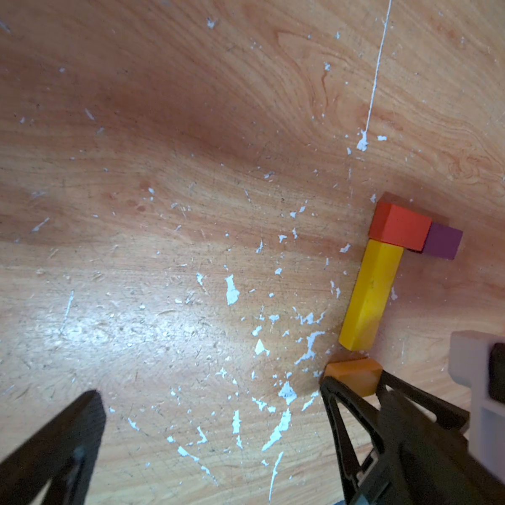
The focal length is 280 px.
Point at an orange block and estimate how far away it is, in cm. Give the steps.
Pixel: (400, 227)
Opposite edges: (394, 244), (405, 209)
Size in pixels = √((405 - 394)² + (244 - 209)²) = 37 px
Real size ≈ 2.8 cm
Distance from the camera = focal length × real size / size in pixels = 280 × 2.8 / 37 = 21.2 cm
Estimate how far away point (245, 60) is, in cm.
15.5
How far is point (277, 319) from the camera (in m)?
0.213
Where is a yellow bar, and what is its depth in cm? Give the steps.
Pixel: (383, 255)
Opposite edges: (354, 350), (386, 243)
Size in pixels = √((386 - 354)² + (350 - 243)²) = 112 px
Real size ≈ 8.9 cm
Distance from the camera = focal length × real size / size in pixels = 280 × 8.9 / 112 = 22.2 cm
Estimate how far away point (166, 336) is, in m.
0.173
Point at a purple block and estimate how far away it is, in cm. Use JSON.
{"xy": [444, 237], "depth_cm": 26.5}
